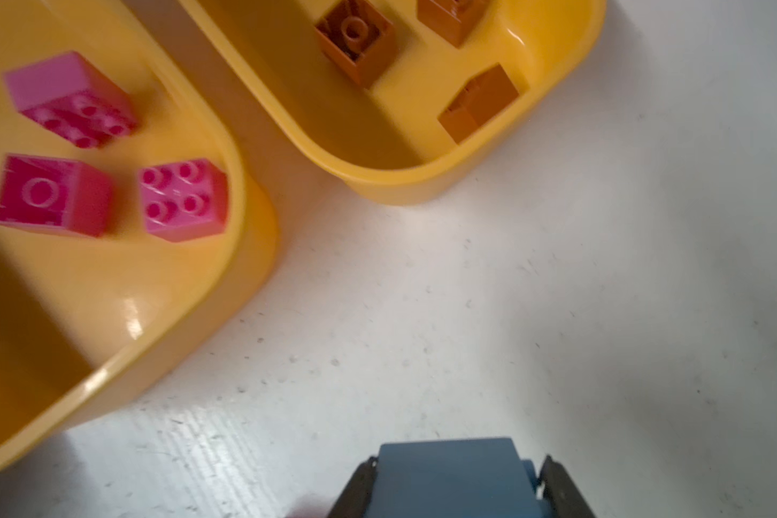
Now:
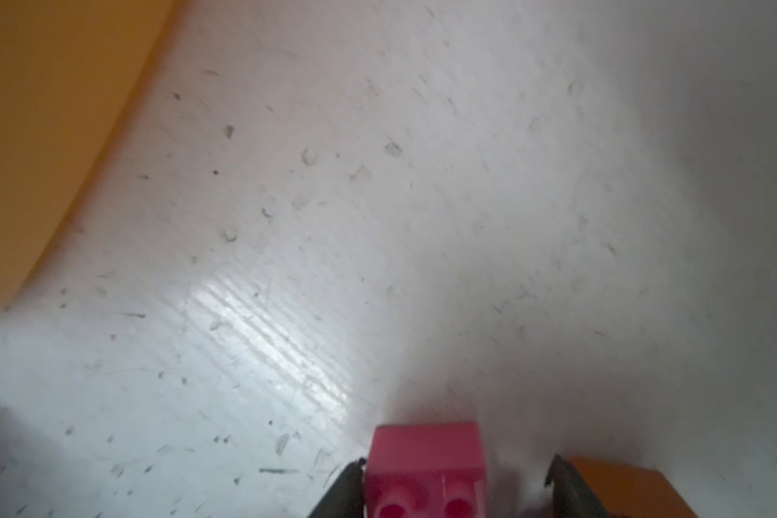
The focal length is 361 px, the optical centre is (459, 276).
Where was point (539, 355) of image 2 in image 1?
hidden
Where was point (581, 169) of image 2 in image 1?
[426, 388]
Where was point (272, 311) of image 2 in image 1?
[249, 433]
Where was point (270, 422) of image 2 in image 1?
[224, 502]
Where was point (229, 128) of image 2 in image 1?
[260, 338]
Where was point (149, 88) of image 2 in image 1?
[231, 316]
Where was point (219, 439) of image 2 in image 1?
[190, 508]
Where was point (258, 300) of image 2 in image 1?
[243, 426]
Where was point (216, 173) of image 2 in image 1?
[246, 358]
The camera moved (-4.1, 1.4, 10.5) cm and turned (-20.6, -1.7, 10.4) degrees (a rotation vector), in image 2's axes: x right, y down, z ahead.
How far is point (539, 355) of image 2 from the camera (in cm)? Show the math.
Match in image 1: hidden, so can't triangulate
Depth ≈ 10.8 cm
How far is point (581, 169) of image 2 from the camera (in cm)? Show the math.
Match in image 1: (426, 388)
Lens distortion: small
Without the rotation = (426, 388) rotated by (20.6, 1.7, -10.4) degrees = (446, 258)
Shift in x = 446 - 581 = -135 px
Pixels from centre = 446 - 459 = -13 px
Depth = (focal length · move right - pixels from centre · move ahead) / shift = (361 · (-4.1) - (-13) · 10.5) / (-135) = (-1480.1 - (-136.5)) / (-135) = -1343.6 / (-135) = 10.0 cm
